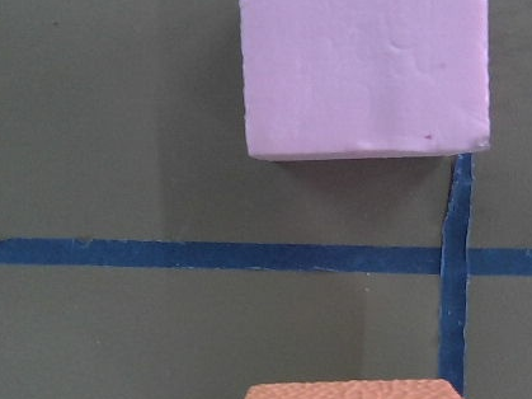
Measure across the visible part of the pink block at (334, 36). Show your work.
True size ~ 6.1 cm
Endpoints: (243, 38), (486, 35)
Size in the image = sqrt((486 - 243)**2 + (38 - 35)**2) = 243 px
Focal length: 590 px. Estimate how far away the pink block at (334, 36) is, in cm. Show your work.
Distance = focal length * true size / size in the image = 590 * 6.1 / 243 = 14.8 cm
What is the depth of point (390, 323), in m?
0.211
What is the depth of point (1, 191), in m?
0.211
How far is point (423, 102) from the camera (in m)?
0.148
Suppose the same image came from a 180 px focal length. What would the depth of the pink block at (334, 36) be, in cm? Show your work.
Distance = focal length * true size / size in the image = 180 * 6.1 / 243 = 4.5 cm
